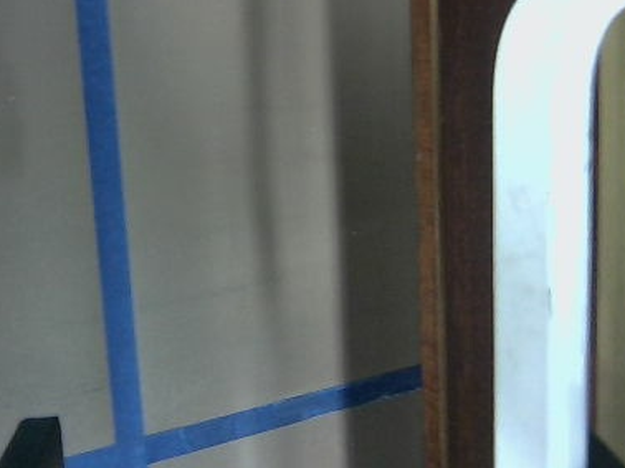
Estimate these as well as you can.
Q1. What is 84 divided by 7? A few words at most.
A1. It is 12

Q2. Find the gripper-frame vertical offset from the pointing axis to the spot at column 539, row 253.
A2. 1.7 inches up

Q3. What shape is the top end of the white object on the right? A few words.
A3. Rounded, like an arch

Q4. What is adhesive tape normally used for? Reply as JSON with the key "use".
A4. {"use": "sticking or marking things"}

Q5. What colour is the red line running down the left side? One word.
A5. Blue

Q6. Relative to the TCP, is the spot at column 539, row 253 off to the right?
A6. yep

